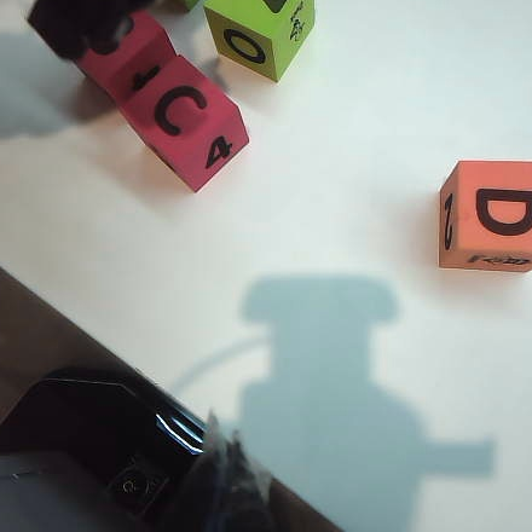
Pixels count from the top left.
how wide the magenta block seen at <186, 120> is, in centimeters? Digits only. 7
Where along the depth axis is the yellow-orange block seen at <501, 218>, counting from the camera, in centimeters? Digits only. 29
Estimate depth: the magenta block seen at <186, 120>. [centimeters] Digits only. 32
